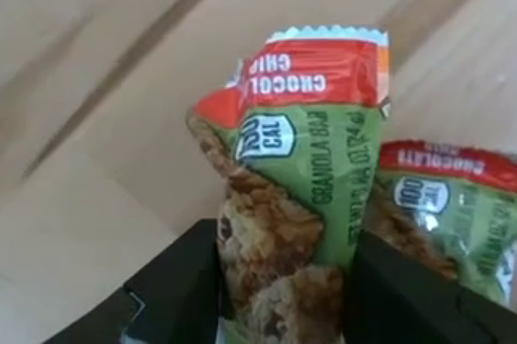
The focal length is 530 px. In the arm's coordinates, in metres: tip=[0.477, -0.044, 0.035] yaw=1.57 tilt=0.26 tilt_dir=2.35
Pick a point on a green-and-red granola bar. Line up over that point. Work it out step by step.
Green-and-red granola bar: pixel (293, 202)
Spot straight below the gripper: (277, 243)
Error right in the image ≈ -0.004 m
Error up in the image ≈ 0.014 m
Image right, in the arm's axes = (cos(yaw), sin(yaw)) = (cos(1.57), sin(1.57)) = (0.001, 1.000)
Image up, in the arm's axes = (-sin(yaw), cos(yaw)) = (-1.000, 0.001)
Move = error right × image right + error up × image up = -0.004 × (0.001, 1.000) + 0.014 × (-1.000, 0.001) = (-0.014, -0.004) m
New position = tip + move = (0.477, -0.044) + (-0.014, -0.004) = (0.463, -0.048) m
Length of the move = √((-0.014)² + (-0.004)²) = 0.015 m
Lined up before the move (within 0.02 m)? 0.015 < 0.02, so yes
